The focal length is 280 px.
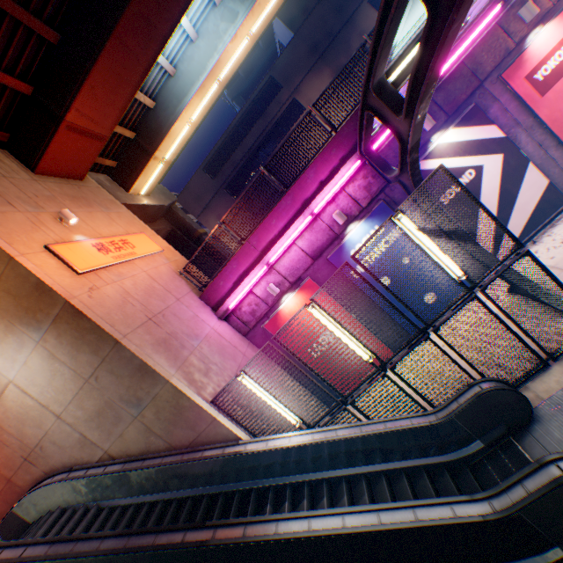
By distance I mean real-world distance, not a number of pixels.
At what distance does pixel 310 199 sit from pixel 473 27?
19.6 feet

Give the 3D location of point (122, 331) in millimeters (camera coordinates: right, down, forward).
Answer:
(-3937, 1232, 6980)

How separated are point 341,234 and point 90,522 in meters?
10.6

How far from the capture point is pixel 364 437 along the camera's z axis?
6.15m

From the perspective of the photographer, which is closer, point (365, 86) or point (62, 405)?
point (365, 86)

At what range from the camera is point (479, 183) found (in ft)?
29.2

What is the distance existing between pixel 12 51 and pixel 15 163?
3109 millimetres

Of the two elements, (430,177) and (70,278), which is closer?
(430,177)

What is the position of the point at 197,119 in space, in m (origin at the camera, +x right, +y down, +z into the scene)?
(-4.51, -8.72, 15.12)

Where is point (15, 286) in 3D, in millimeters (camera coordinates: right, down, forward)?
(-6237, 113, 6598)

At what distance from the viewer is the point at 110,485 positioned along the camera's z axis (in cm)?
715

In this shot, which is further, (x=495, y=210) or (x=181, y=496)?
(x=495, y=210)

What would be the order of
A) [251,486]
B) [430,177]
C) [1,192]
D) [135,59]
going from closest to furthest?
[430,177], [251,486], [1,192], [135,59]

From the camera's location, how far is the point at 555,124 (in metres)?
8.34

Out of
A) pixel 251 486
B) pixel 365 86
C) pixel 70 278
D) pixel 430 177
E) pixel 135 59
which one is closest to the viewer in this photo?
pixel 365 86

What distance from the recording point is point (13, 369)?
717cm

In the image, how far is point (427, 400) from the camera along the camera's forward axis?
6590mm

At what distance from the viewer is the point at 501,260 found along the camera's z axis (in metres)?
5.70

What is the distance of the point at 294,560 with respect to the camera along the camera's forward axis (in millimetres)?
4555

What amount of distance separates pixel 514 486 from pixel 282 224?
8.35 meters

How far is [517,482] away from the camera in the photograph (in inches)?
165

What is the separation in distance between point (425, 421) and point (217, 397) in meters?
5.02

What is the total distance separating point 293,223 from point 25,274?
7292 mm
